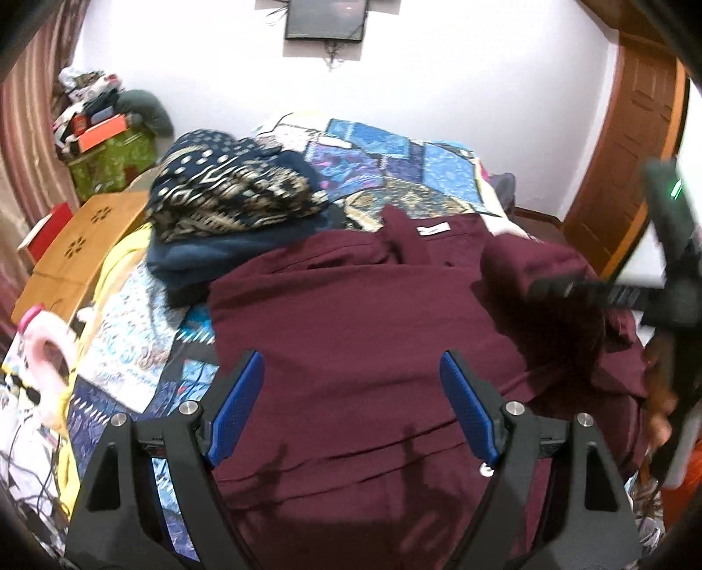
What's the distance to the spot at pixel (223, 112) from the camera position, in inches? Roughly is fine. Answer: Around 46 in
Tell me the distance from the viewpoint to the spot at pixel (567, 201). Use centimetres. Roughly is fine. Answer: Around 169 cm
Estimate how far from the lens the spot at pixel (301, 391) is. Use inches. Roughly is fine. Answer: Around 8 in
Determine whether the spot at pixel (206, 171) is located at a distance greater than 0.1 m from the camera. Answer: Yes
